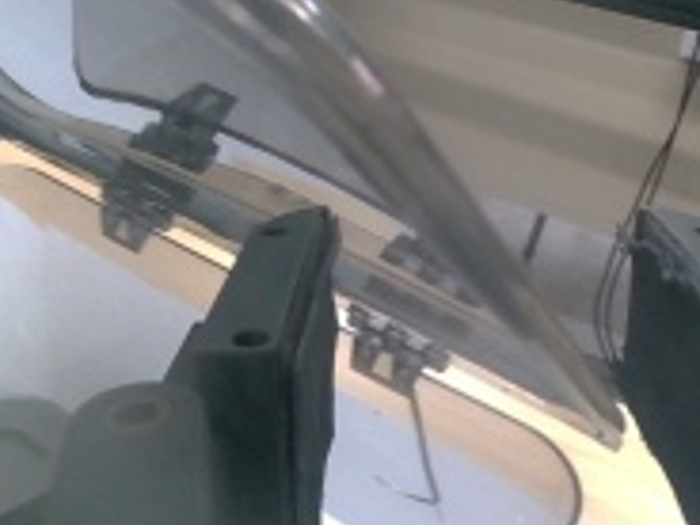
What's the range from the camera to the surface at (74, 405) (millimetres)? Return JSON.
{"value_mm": 324}
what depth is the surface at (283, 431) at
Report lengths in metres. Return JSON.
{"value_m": 0.079}
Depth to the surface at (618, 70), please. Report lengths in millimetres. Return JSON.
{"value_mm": 1306}
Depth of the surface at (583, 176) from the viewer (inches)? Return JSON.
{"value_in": 55.7}
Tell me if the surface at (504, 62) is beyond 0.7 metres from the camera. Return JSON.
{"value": true}
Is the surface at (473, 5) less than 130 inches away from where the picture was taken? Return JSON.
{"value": true}
